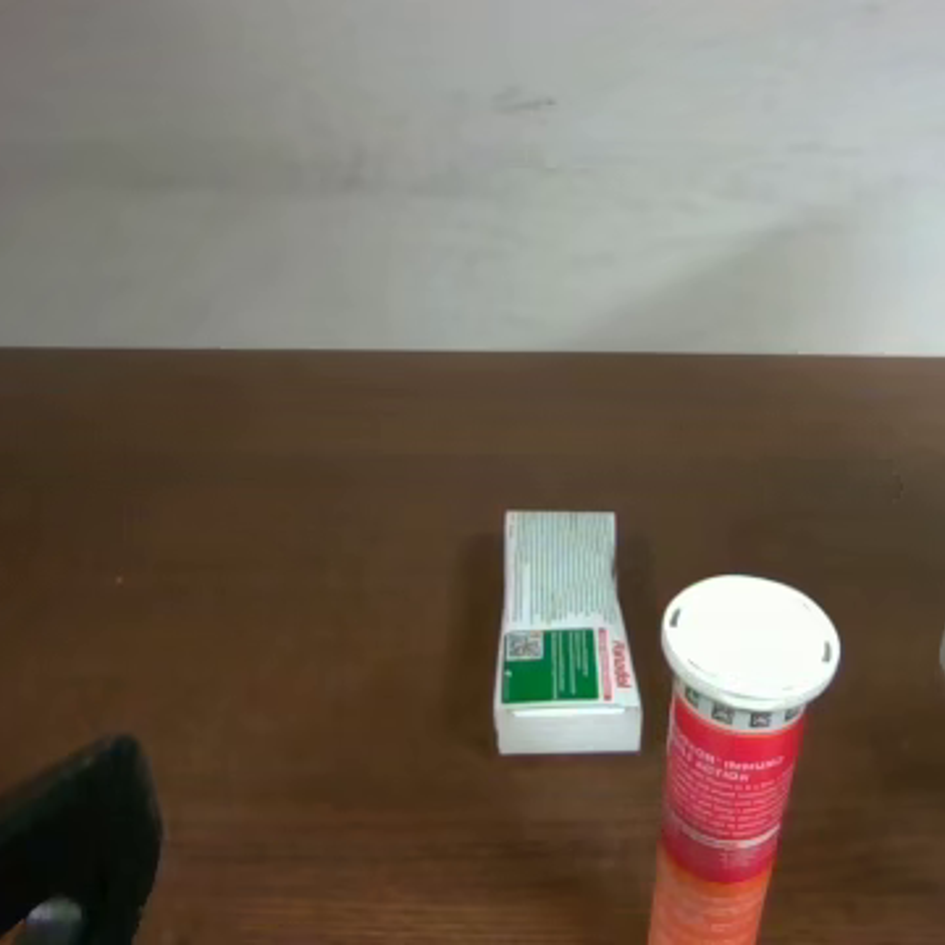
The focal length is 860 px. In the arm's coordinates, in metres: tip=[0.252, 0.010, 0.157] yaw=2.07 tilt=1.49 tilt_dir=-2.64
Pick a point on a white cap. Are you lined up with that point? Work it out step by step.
White cap: at (749, 633)
Spot straight below the gripper: below the image
Error right in the image ≈ 0.034 m
Error up in the image ≈ 0.061 m
Image right, in the arm's axes = (cos(yaw), sin(yaw)) = (cos(2.07), sin(2.07)) = (-0.479, 0.878)
Image up, in the arm's axes = (-sin(yaw), cos(yaw)) = (-0.878, -0.479)
Move = error right × image right + error up × image up = 0.034 × (-0.479, 0.878) + 0.061 × (-0.878, -0.479) = (-0.070, 0.001) m
New position = tip + move = (0.252, 0.010) + (-0.070, 0.001) = (0.182, 0.011) m
Distance to move = √((-0.070)² + 0.001²) = 0.070 m
Lined up (within 0.02 m)? 0.070 ≥ 0.02, so no
